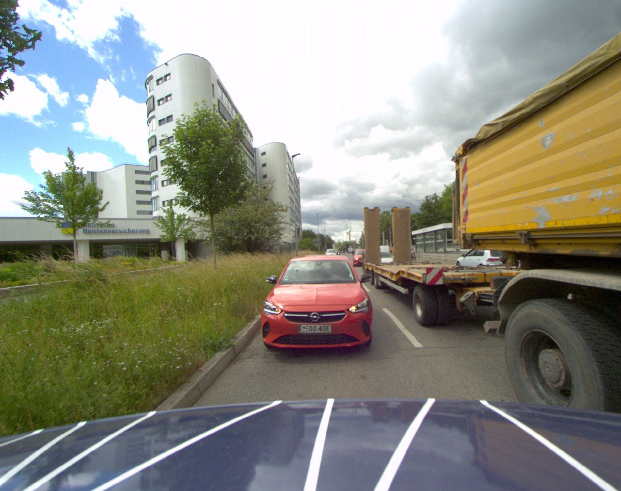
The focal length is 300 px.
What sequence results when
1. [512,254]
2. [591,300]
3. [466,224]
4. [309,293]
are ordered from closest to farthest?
[591,300], [512,254], [466,224], [309,293]

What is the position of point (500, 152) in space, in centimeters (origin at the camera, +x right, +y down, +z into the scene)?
(176, -85, 262)

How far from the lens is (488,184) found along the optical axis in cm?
278

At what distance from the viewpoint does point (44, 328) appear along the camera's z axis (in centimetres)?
537

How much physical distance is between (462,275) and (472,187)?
9.11ft

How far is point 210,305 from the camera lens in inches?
270

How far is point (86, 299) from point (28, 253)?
186ft

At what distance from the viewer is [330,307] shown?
425 centimetres

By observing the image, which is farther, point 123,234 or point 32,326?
point 123,234

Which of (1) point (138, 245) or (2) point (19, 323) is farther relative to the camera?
(1) point (138, 245)

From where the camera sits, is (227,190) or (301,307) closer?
(301,307)

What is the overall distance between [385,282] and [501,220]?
737 cm

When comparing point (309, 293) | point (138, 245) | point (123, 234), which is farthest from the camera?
point (138, 245)

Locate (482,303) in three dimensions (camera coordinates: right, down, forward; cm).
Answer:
(274, 92, 451)

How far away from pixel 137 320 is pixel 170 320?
0.79 metres

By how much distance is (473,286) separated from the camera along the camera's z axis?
16.3 feet

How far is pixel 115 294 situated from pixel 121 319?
1.25m

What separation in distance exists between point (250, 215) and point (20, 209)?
1190 centimetres

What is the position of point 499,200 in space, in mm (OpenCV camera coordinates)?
(1734, -406, 2587)

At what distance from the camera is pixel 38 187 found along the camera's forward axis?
16.4 m

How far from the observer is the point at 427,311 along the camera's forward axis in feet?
16.7

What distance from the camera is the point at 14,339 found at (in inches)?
178

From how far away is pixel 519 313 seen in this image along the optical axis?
2.63 meters
